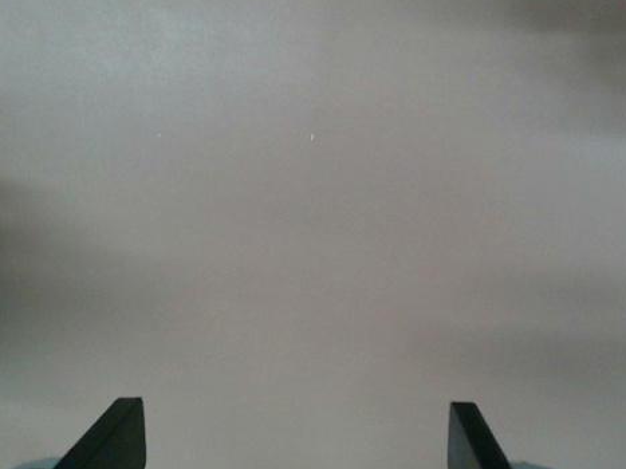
Estimate how far from the lens the surface at column 436, row 192 is. Report lengths in mm. Answer in a sentence.
Answer:
By my estimate, the surface at column 436, row 192 is 563 millimeters from the camera.
Which is farther out, the surface at column 164, row 240 or the surface at column 140, row 450? Answer in a sentence.
Answer:
In terms of distance to the camera, between the surface at column 164, row 240 and the surface at column 140, row 450 the larger belongs to the surface at column 164, row 240.
Which is the closer of the two, the surface at column 522, row 142 or the surface at column 81, row 412? Answer in a sentence.
Answer:
Comparing the surface at column 522, row 142 with the surface at column 81, row 412, the nearer to the camera is the surface at column 522, row 142.
How far back from the lens is the surface at column 366, row 203? Report lengths in mm. Answer in a sentence.
Answer:
The surface at column 366, row 203 appears at a camera distance of 576 millimeters.
What's the range from the camera to the surface at column 294, row 198? Report lengths in mm. Answer in a sentence.
Answer:
Looking through the camera, the surface at column 294, row 198 is about 585 millimeters away.
Based on this photo, what's the distance between the surface at column 436, row 192 and the surface at column 81, row 412? Report lengths in mm. Answer in a sentence.
Answer:
Between the surface at column 436, row 192 and the surface at column 81, row 412, the distance is 525 millimeters.
